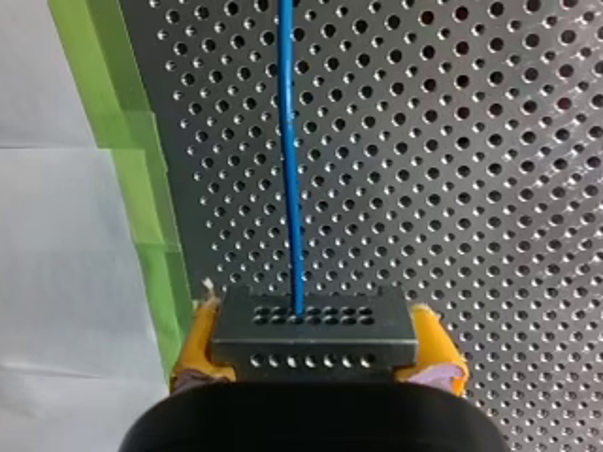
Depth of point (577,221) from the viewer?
38.7 cm
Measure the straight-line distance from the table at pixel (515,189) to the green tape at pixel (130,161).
27.8 cm
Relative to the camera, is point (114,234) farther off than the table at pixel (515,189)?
yes
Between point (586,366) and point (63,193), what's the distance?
43.9 cm
